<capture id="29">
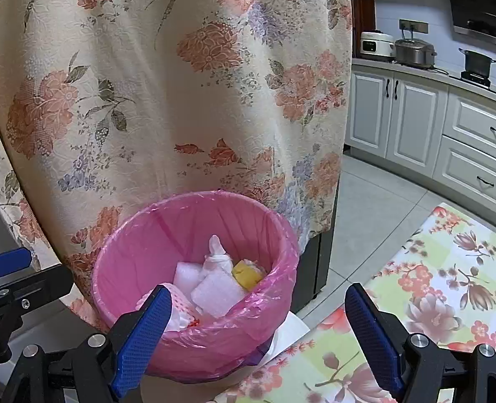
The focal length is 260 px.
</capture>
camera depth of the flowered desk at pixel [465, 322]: 21cm
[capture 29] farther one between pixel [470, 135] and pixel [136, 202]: pixel [470, 135]
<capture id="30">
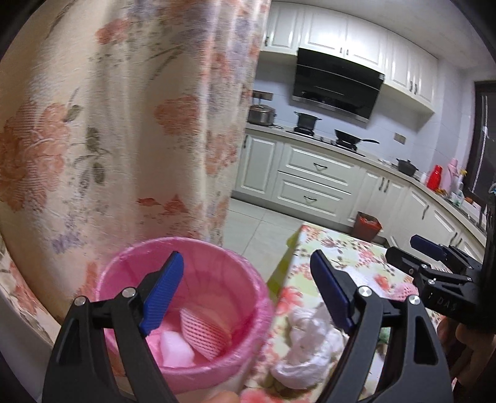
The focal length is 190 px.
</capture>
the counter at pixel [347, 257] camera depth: 46cm
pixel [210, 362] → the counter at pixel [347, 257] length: 45cm
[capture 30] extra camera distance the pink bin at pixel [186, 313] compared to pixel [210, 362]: 18cm
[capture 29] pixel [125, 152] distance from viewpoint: 31cm
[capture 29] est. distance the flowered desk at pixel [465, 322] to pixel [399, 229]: 112cm
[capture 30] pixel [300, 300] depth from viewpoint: 33cm
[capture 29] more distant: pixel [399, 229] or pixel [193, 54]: pixel [399, 229]
